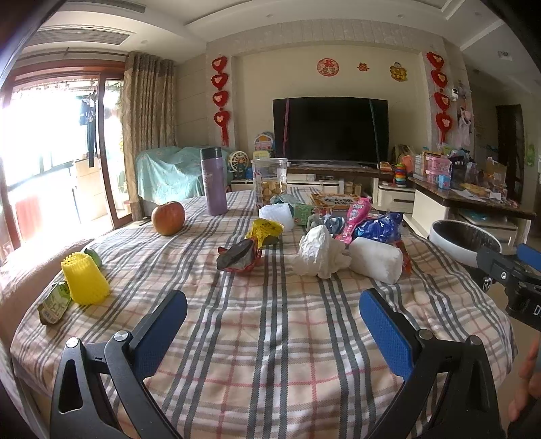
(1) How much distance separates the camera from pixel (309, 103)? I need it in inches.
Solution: Approximately 71.5in
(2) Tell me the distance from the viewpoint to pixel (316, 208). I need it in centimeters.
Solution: Approximately 45.4cm
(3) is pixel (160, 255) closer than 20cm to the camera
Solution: No
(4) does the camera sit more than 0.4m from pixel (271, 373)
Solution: No
